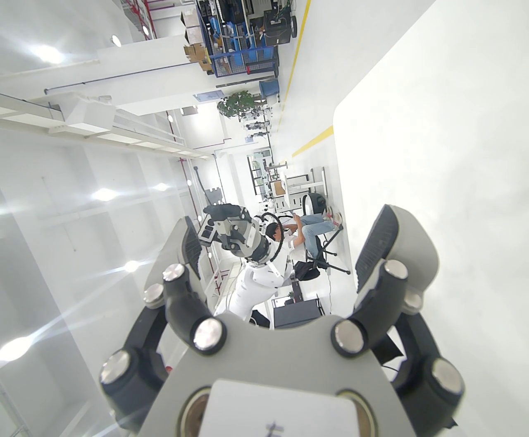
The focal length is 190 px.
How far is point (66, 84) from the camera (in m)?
3.745
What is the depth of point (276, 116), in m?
5.904
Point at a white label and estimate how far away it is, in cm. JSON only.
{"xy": [239, 409], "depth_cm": 4.5}
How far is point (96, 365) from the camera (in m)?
3.478
